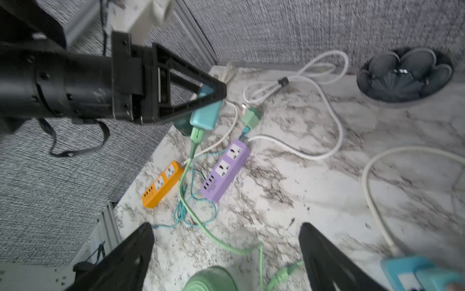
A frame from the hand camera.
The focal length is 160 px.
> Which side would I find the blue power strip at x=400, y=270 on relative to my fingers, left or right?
Right
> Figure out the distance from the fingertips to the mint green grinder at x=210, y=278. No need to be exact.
Approximately 211 millimetres
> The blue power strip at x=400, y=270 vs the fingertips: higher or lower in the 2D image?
Lower
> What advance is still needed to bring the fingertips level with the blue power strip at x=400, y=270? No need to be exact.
Approximately 56 millimetres
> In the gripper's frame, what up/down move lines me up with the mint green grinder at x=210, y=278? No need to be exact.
Down: 197 millimetres
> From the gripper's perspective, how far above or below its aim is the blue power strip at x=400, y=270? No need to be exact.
Down: 140 millimetres
